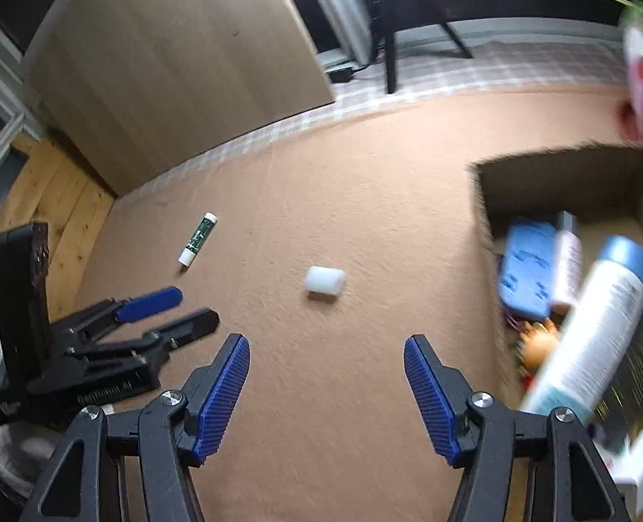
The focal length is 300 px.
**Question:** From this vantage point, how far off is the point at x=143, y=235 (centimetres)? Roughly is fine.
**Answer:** around 44 centimetres

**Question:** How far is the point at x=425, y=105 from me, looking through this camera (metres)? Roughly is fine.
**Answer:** around 0.30 metres

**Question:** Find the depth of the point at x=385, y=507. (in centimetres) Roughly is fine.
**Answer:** around 15 centimetres

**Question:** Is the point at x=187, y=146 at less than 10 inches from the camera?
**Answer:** no

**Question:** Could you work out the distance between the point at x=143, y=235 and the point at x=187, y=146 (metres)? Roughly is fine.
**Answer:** around 0.17 metres

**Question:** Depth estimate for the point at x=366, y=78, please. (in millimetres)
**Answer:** around 387 millimetres

